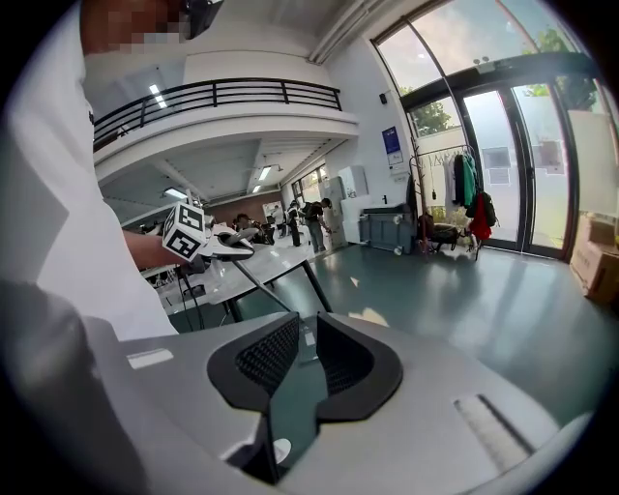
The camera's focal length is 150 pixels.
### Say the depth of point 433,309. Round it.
35 in.

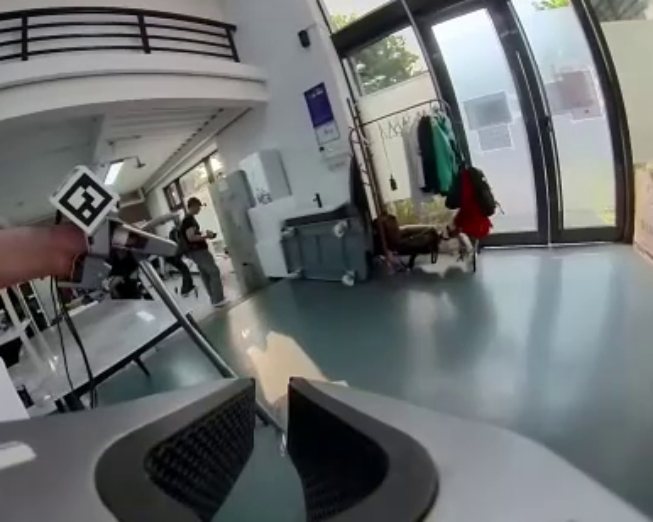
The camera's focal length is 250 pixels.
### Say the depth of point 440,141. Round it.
69 in.

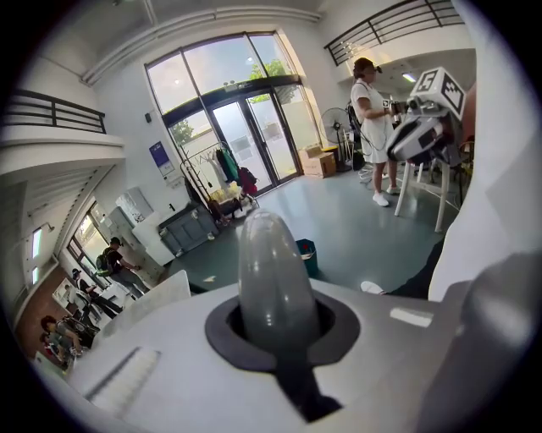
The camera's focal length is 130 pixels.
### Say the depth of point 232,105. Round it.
79 in.

